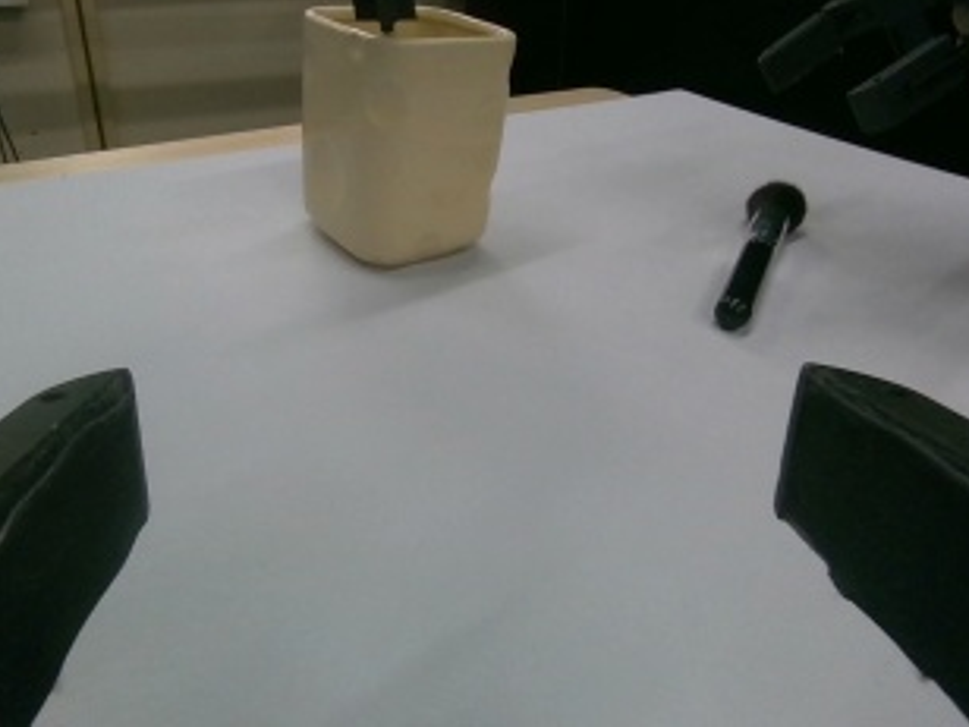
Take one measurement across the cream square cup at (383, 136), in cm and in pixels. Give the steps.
True size ≈ 9.7 cm
Edge pixels: (303, 136), (501, 136)
Apparent size = 501 - 303 = 198 px
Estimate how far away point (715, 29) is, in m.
1.175
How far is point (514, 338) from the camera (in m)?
0.302
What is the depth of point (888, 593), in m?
0.071
